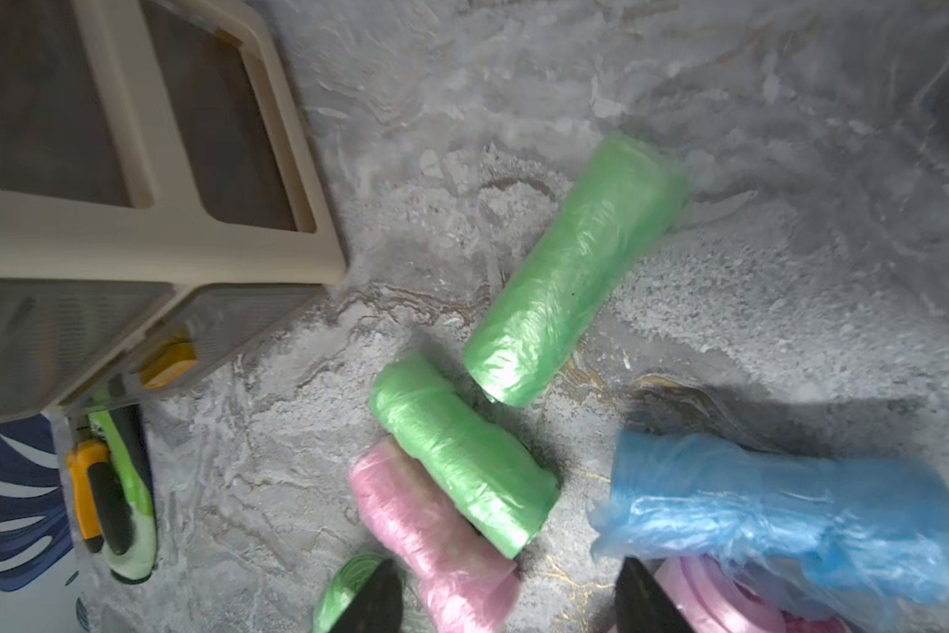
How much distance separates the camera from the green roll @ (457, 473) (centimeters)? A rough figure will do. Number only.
19

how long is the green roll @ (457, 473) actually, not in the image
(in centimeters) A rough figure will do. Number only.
10

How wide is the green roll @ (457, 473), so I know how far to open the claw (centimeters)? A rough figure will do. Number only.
4

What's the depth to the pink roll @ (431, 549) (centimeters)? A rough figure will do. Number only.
20

